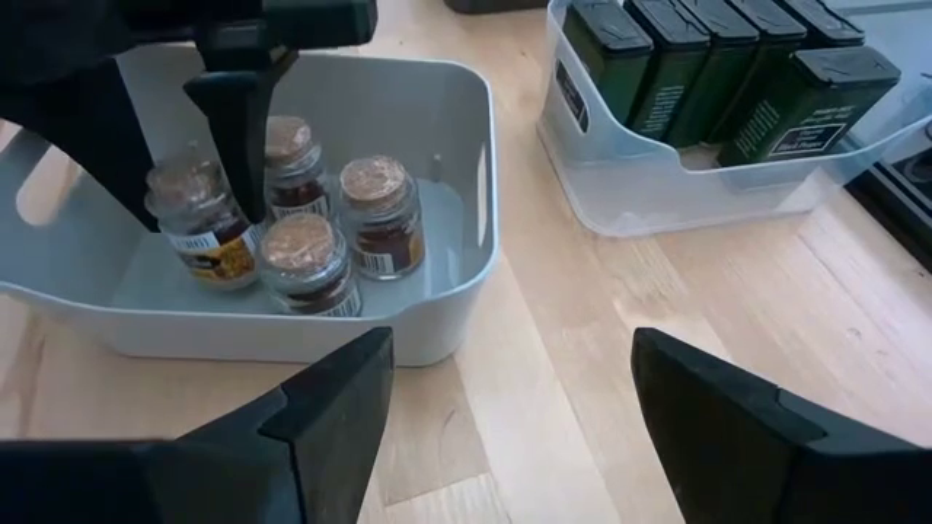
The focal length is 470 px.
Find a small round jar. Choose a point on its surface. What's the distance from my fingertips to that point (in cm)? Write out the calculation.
Where the fingertips would meet: at (515, 344), depth ≈ 10.9 cm
Small round jar: at (306, 268), depth ≈ 19.2 cm
Ahead = object depth − fingertip depth = 19.2 − 10.9 = 8.3 cm
Right of the fingertips ≈ -7.7 cm
Down from the fingertips ≈ -1.7 cm
Distance = √(ahead² + right² + down²) = √(8.3² + (-7.7)² + (-1.7)²) = 11.4 cm
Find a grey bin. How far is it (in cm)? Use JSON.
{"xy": [95, 270], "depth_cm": 22.9}
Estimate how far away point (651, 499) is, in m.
0.205
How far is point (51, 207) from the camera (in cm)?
26.8
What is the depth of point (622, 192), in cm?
25.5
